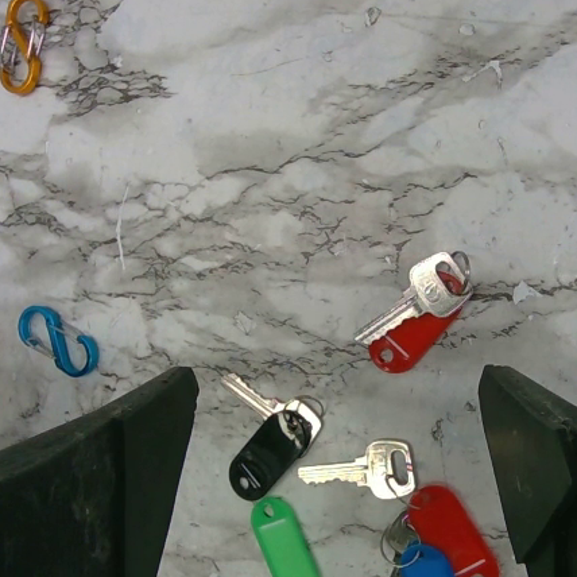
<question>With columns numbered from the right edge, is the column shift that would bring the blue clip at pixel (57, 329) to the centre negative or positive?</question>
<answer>negative</answer>
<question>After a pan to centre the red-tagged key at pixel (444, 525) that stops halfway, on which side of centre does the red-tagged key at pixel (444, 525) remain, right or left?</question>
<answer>right</answer>
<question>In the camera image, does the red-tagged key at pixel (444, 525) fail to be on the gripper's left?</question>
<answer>yes</answer>
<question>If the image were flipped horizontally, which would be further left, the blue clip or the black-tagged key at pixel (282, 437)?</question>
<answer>the black-tagged key</answer>
